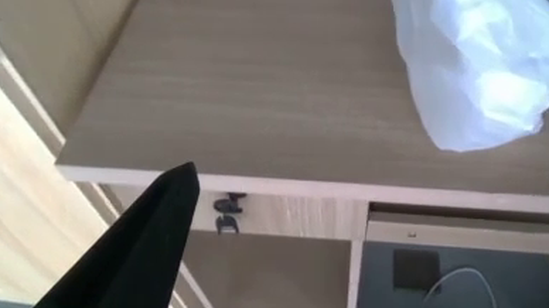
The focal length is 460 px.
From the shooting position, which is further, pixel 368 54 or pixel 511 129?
pixel 368 54

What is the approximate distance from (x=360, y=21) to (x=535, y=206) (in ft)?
1.052

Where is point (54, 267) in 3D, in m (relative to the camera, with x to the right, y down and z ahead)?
(-0.399, 0.212, 0.889)

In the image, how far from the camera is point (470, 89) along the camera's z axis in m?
0.381

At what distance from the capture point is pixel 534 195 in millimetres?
426

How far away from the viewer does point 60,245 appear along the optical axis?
30.93 inches

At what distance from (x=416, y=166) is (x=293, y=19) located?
0.275 meters

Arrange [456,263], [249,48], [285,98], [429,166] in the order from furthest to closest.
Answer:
[456,263] > [249,48] > [285,98] > [429,166]

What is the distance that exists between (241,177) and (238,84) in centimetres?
13.4

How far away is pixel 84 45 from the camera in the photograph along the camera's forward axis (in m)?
0.583

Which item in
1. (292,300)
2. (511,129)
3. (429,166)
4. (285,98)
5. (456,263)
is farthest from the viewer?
(456,263)

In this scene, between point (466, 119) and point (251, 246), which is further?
point (251, 246)

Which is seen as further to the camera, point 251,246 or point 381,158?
point 251,246

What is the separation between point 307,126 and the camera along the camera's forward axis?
19.85 inches

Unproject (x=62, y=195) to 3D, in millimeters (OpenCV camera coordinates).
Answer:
(-271, 57, 637)

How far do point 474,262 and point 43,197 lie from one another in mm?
967

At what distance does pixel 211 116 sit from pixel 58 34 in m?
0.186

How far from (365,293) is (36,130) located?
83.3 cm

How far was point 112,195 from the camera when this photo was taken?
0.651 meters

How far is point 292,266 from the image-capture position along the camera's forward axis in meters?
1.045

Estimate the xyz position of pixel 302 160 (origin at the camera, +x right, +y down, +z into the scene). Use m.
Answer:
(0.029, 0.008, 0.475)

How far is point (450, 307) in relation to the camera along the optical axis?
3.472ft

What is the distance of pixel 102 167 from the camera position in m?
0.490
